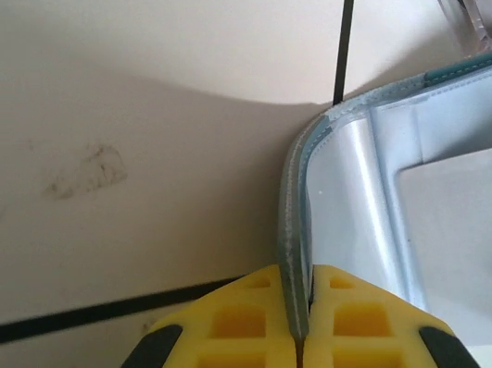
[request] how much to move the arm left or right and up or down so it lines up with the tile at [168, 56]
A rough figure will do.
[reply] left 3 cm and up 6 cm
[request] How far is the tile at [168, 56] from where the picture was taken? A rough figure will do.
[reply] approximately 8 cm
